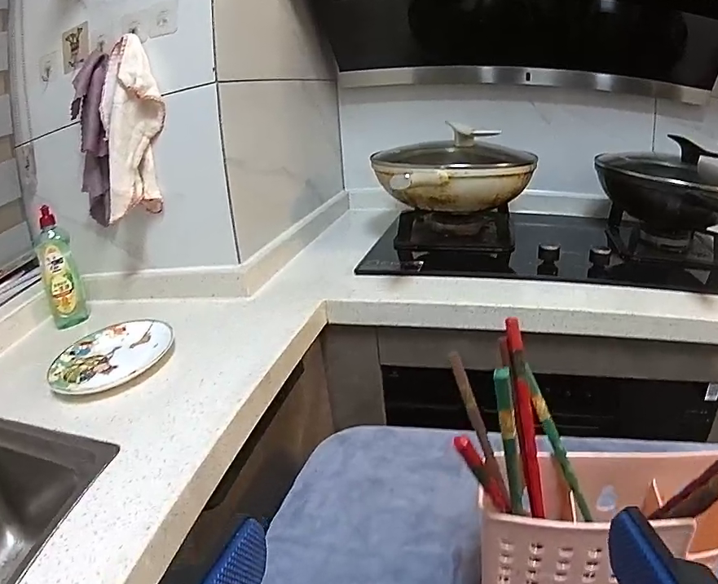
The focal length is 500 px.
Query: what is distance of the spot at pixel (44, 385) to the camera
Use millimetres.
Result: Looks like 628 millimetres.
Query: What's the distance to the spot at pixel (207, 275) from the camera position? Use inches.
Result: Depth: 32.4 inches.
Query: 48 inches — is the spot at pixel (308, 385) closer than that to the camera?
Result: Yes.
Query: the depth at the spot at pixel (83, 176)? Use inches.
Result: Close to 30.4 inches.
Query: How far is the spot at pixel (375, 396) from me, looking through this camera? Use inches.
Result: Estimated at 33.4 inches.
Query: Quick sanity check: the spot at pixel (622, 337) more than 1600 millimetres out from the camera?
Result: No.
